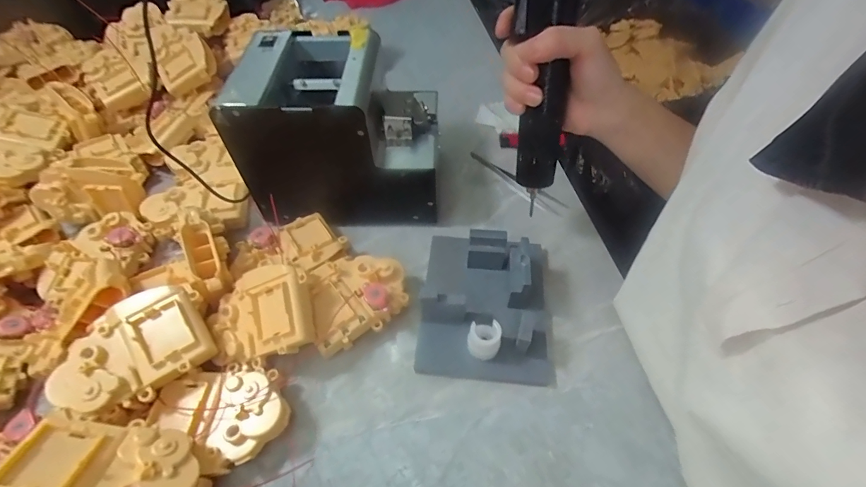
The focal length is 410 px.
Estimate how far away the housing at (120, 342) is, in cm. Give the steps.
Edge pixels: (53, 406), (197, 306)
Physical span ~ 12.9 cm
Apparent span = sqrt((197 - 53)**2 + (406 - 306)**2) = 175 px
Distance = focal length * physical span / apparent span = 410 * 12.9 / 175 = 30.2 cm
